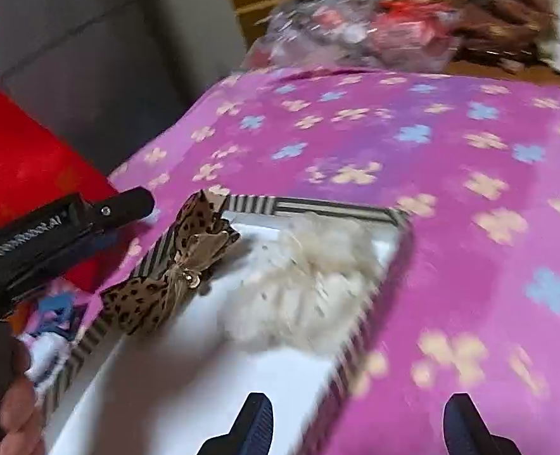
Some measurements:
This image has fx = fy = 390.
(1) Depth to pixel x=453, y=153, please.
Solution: about 39.1 centimetres
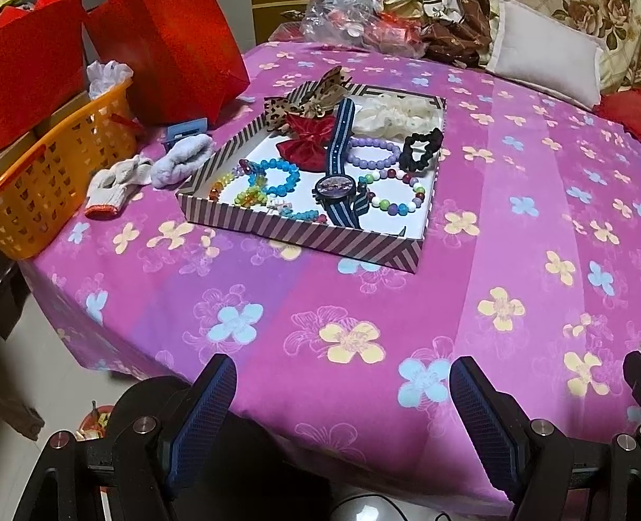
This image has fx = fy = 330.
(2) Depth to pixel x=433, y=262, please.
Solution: about 25.9 centimetres
